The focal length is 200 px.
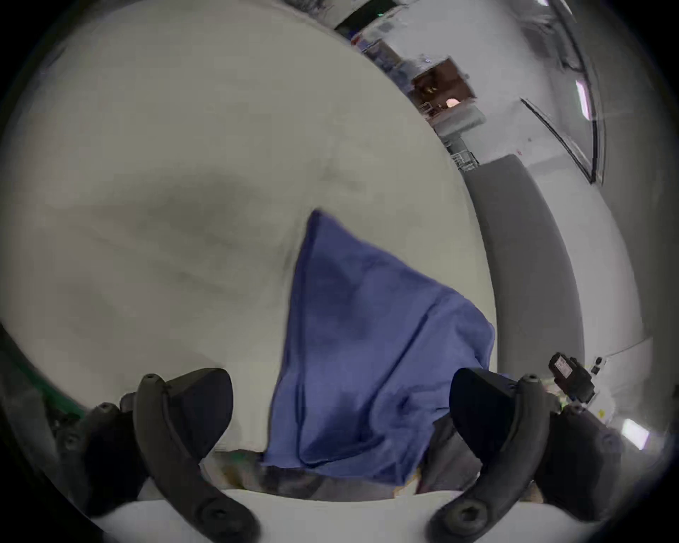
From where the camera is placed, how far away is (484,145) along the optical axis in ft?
17.373

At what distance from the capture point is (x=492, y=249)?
0.954 metres

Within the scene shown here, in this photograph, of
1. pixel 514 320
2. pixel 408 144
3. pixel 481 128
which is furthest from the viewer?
pixel 481 128

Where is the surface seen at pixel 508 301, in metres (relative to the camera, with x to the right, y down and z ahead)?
(0.861, 0.151, 0.787)

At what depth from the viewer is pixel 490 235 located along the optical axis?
0.986m

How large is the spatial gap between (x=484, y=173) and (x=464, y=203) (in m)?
0.692

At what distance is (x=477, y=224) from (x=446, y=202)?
661 mm

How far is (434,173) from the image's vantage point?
1.740ft

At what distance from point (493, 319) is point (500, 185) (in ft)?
3.026

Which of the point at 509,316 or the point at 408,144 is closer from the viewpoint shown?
the point at 408,144

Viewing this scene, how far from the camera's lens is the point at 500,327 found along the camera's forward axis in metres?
0.778

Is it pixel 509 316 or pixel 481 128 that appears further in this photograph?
pixel 481 128

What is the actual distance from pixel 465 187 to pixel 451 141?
5.935m

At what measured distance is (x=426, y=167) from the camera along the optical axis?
0.488m

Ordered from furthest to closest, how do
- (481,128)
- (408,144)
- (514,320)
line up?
(481,128), (514,320), (408,144)

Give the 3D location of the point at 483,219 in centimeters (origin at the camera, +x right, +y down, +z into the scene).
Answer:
(92.2, -34.1, 105.3)

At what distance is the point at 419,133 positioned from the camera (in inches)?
24.13

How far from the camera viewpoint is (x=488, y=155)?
5.584 m

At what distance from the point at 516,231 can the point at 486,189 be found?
0.412 meters

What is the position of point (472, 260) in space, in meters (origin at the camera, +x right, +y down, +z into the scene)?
(0.454, -0.039, 0.594)

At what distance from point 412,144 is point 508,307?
35.44 inches

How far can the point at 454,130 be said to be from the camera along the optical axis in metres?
4.507

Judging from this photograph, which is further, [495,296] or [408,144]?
[495,296]
